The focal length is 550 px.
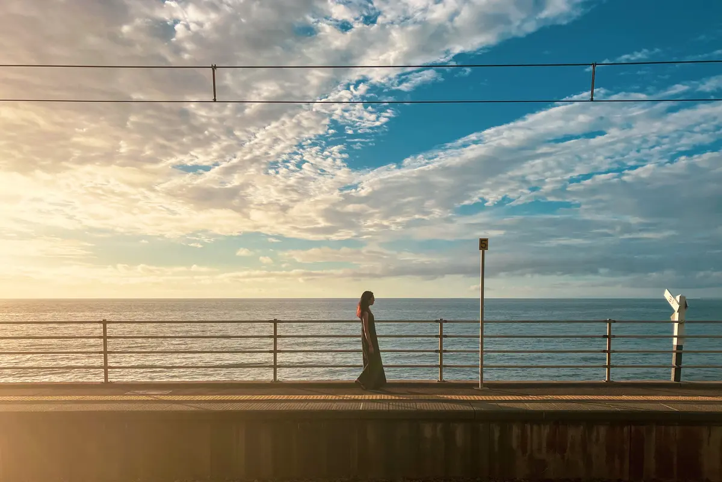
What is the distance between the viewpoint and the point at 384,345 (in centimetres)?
6247

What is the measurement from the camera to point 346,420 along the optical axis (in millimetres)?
7191

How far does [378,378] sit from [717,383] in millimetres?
5917

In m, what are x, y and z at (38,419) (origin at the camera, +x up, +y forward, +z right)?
(-2.35, 7.21, -4.25)

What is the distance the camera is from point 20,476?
7266 mm

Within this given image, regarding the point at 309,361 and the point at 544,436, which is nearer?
the point at 544,436

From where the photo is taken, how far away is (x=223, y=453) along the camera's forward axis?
7230 mm

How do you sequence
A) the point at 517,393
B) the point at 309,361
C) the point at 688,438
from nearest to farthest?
the point at 688,438, the point at 517,393, the point at 309,361

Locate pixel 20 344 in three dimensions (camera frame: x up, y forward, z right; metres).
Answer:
(-10.88, 57.62, -35.87)

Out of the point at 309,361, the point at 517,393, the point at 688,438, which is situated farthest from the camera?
the point at 309,361

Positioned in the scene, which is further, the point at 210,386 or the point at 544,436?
the point at 210,386

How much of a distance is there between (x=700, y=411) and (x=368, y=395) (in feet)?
14.9

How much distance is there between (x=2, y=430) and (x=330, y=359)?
31299mm

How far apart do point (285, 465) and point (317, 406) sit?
0.84 m

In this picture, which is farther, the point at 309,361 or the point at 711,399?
the point at 309,361

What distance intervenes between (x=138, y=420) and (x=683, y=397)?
26.0ft

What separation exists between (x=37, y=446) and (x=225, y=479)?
2.52 m

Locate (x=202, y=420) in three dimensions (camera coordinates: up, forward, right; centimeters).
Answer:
(-237, 720, -209)

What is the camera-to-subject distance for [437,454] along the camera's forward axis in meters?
7.21

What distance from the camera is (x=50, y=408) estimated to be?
740 centimetres

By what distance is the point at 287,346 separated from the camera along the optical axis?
54438 millimetres

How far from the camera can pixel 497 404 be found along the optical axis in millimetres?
7605

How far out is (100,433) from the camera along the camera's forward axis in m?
7.23
